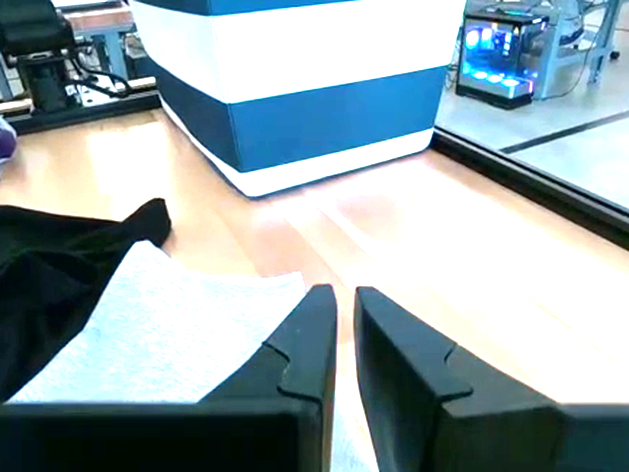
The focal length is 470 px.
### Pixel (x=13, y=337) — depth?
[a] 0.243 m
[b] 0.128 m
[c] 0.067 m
a

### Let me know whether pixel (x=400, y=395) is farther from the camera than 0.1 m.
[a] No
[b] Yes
a

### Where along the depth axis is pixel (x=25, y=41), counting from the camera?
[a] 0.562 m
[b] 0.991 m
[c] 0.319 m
a

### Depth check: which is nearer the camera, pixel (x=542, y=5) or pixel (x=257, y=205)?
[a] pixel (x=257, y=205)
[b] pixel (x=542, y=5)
a

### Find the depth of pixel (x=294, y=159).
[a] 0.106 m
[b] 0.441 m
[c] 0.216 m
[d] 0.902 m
b

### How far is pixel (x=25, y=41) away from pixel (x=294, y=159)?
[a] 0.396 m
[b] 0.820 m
a

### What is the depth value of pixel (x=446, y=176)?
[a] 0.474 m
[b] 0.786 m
a

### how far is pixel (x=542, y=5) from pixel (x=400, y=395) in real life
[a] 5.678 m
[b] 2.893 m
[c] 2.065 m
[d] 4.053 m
d

